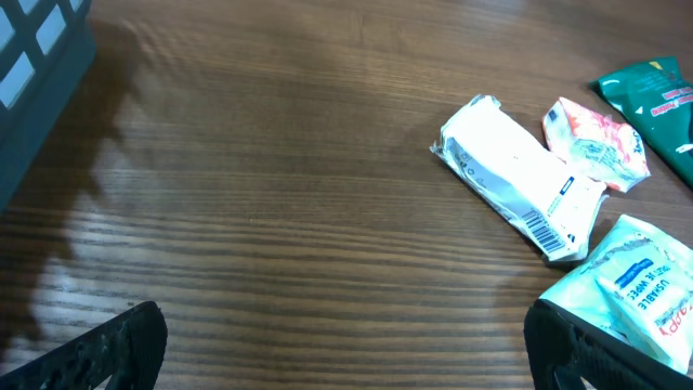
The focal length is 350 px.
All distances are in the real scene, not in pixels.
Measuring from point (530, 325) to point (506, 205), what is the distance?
0.17 metres

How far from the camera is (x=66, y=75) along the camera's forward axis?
21.2 cm

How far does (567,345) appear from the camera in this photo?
0.07 meters

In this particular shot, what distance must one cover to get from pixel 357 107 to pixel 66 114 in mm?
192

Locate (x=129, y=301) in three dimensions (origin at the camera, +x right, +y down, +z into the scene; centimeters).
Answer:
(-11.0, 5.3, 17.5)

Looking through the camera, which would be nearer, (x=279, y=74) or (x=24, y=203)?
(x=24, y=203)

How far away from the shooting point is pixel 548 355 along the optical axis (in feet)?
0.27

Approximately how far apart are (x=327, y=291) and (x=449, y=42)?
0.27 m

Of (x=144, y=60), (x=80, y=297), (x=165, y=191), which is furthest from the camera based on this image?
(x=144, y=60)

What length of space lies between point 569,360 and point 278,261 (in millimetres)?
153

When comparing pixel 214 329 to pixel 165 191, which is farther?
pixel 165 191

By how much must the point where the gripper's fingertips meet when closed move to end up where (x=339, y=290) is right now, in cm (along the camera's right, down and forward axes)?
(-0.4, 2.1, 10.6)

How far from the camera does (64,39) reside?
0.649 ft

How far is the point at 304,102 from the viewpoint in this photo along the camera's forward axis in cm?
26.4

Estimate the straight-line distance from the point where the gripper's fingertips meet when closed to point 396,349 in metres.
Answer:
0.11

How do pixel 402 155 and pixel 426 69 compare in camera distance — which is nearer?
pixel 402 155

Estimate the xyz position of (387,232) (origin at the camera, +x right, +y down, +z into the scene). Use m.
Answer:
(0.025, 0.023, 0.225)

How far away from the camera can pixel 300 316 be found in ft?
0.62

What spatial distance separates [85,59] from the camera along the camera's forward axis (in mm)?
229

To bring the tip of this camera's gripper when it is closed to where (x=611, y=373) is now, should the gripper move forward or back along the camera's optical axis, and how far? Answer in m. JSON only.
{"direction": "back", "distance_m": 0.031}

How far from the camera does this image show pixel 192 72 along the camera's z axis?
255 millimetres

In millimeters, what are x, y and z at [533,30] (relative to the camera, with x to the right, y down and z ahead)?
(207, -184, 390)

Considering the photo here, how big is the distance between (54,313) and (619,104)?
0.47m

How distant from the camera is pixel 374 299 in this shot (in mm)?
203

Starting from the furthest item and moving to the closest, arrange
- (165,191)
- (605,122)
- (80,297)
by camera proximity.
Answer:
(605,122), (165,191), (80,297)

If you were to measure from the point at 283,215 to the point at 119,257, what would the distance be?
0.09 meters

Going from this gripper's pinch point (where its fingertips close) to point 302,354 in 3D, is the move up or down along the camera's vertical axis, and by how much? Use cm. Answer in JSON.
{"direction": "down", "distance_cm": 4.8}
